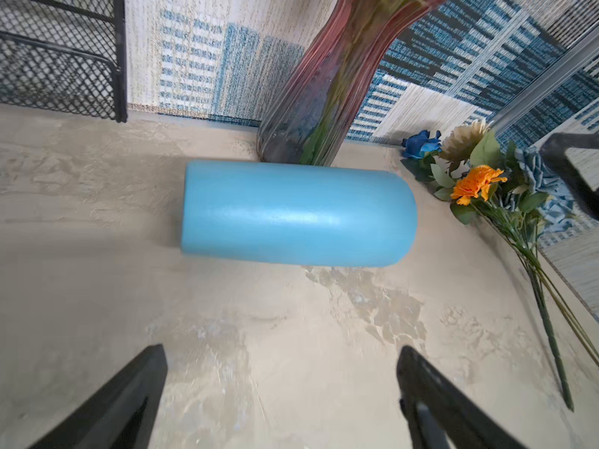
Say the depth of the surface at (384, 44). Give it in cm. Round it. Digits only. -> 23
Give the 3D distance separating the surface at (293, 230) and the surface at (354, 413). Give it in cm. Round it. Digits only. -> 15
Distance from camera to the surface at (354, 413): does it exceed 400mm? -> No
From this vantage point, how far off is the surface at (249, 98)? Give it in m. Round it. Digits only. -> 0.36
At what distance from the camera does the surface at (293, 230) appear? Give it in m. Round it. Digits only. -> 0.19
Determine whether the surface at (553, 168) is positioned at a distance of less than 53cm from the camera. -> Yes
